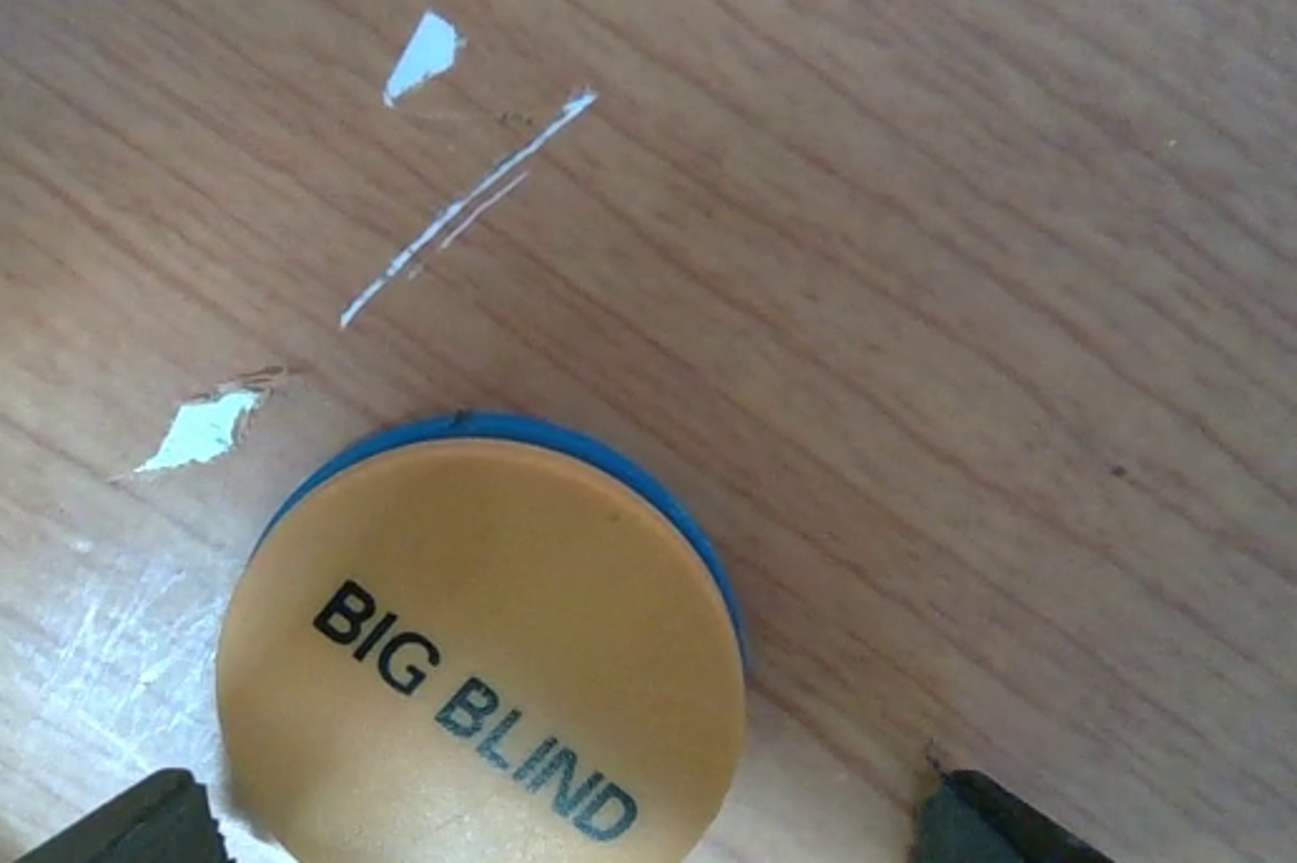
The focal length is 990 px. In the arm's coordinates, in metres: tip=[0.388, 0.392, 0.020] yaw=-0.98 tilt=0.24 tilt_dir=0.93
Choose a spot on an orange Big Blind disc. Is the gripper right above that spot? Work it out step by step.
Orange Big Blind disc: at (482, 653)
Where the gripper would land: (564, 818)
Offset right in the image ≈ -0.007 m
Offset up in the image ≈ 0.019 m
Image right, in the arm's axes = (cos(yaw), sin(yaw)) = (cos(-0.98), sin(-0.98)) = (0.557, -0.830)
Image up, in the arm's axes = (-sin(yaw), cos(yaw)) = (0.830, 0.557)
Move = offset right × image right + offset up × image up = -0.007 × (0.557, -0.830) + 0.019 × (0.830, 0.557) = (0.012, 0.016) m
Goal = tip + move = (0.388, 0.392) + (0.012, 0.016) = (0.400, 0.408) m
Distance to move = √(0.012² + 0.016²) = 0.02000 m
Lined up (within 0.02 m)? 0.02000 ≥ 0.02, so no
